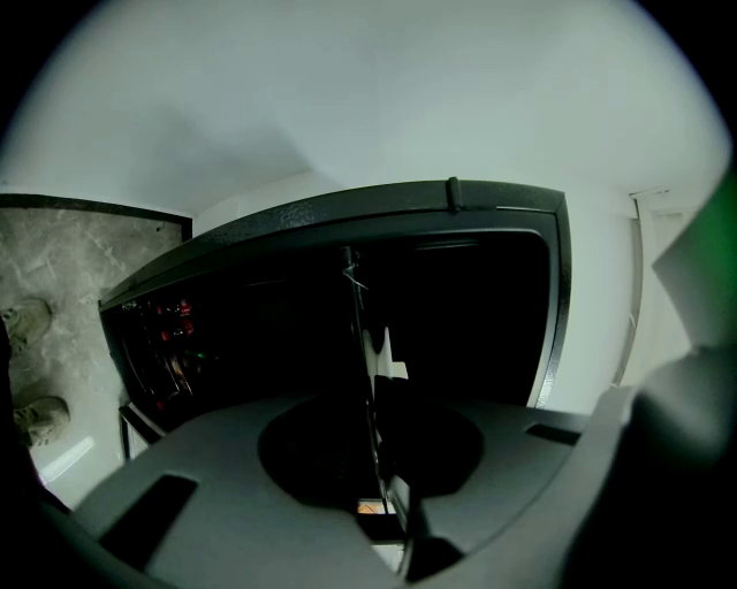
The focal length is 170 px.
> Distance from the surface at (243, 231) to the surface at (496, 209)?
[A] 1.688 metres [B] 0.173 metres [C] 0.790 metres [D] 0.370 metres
[B] 0.173 metres
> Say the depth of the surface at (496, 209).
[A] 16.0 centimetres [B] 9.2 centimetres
[B] 9.2 centimetres
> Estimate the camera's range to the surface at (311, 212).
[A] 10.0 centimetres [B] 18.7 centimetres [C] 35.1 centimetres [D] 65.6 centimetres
[A] 10.0 centimetres
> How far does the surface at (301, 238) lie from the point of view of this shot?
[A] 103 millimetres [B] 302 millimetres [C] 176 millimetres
[A] 103 millimetres
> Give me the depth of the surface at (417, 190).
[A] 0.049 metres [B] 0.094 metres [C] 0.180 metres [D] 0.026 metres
[B] 0.094 metres
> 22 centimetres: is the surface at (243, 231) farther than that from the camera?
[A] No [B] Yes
[A] No
